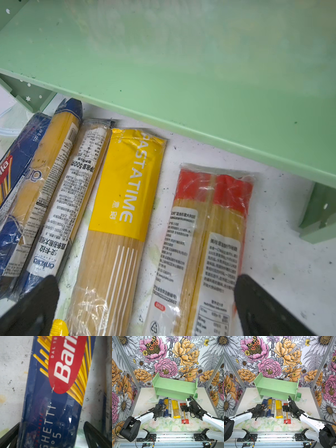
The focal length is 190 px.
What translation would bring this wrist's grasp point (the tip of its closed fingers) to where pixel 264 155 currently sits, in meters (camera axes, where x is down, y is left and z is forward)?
(-0.062, -0.071, 0.035)

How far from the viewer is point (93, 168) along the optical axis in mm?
279

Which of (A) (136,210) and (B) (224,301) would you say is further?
(A) (136,210)

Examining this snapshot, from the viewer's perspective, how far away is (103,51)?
0.679 feet

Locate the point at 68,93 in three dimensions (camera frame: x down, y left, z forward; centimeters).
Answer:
(-7.5, 10.9, 19.8)

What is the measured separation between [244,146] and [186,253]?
11.9 centimetres

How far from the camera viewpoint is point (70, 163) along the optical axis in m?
0.28

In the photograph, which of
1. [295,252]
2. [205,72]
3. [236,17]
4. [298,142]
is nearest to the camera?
[298,142]

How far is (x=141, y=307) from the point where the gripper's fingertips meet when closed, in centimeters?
15.0

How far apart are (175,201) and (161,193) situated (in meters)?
0.04

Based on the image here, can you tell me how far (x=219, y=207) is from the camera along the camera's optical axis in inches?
8.22

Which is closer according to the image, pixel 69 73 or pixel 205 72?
pixel 205 72

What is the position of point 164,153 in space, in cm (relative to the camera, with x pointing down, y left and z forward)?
(-2.0, 0.7, 28.7)

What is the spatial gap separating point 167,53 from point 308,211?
0.21m

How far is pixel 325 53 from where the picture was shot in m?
0.15

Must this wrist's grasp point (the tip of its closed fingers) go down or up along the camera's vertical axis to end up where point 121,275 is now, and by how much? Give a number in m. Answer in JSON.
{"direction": "down", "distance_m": 0.054}

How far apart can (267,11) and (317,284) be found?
0.24 metres

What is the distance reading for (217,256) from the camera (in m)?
0.19

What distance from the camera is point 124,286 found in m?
0.19

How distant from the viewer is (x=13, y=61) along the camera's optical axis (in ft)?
0.81

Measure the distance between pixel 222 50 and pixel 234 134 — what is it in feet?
0.26

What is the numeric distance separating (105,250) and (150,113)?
0.15 meters

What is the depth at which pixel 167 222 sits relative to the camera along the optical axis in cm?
24.3

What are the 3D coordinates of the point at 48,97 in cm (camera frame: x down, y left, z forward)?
(-14.5, 26.5, 39.7)

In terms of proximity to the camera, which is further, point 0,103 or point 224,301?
point 0,103

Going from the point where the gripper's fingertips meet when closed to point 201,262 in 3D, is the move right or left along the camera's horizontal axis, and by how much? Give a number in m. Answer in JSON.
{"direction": "right", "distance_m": 0.044}

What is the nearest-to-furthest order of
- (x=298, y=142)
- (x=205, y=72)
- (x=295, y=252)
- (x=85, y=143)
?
(x=298, y=142), (x=205, y=72), (x=295, y=252), (x=85, y=143)
